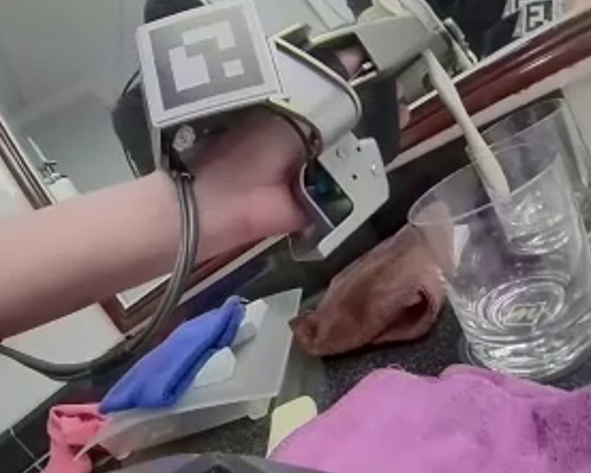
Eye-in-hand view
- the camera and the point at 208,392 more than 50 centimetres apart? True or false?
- false
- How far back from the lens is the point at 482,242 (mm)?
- 134 millimetres
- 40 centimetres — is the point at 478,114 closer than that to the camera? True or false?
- true
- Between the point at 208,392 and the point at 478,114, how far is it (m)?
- 0.317 metres
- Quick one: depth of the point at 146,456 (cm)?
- 25.0 centimetres
